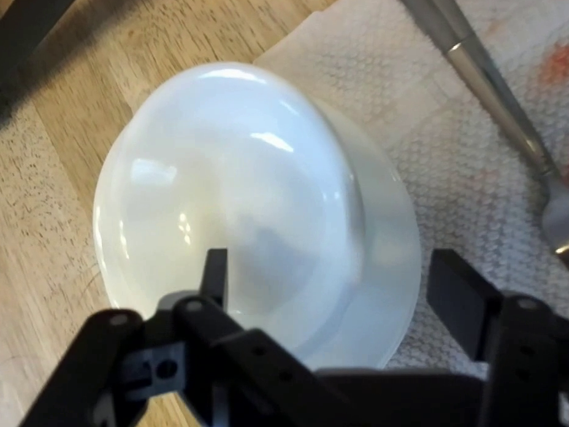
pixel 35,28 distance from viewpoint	0.233 metres
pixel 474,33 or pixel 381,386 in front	Pixel 381,386
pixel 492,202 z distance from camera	0.209 metres
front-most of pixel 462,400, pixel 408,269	Pixel 462,400
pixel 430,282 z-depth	0.169 metres
